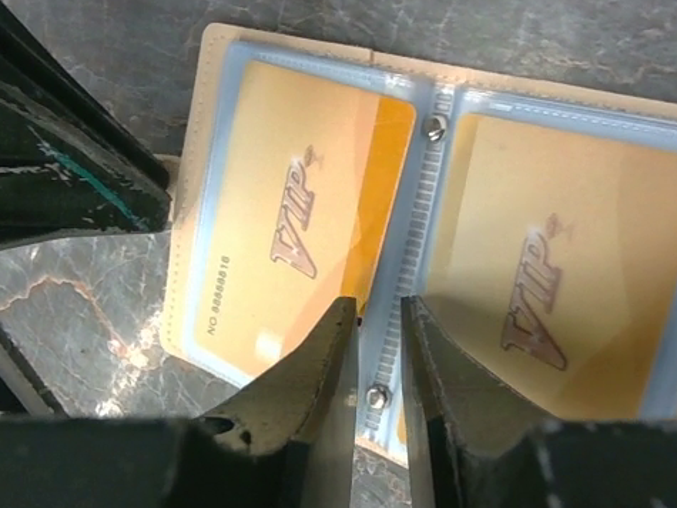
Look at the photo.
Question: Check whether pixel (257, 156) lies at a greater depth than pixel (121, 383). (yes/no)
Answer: No.

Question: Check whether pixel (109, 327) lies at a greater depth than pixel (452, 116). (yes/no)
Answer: Yes.

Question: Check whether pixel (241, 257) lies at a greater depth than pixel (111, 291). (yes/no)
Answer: No.

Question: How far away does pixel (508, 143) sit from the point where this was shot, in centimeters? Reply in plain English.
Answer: The distance from the camera to pixel (508, 143) comes out to 14 cm.

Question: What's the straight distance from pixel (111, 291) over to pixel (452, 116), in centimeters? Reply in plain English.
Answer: The 3D distance between pixel (111, 291) and pixel (452, 116) comes to 14 cm.

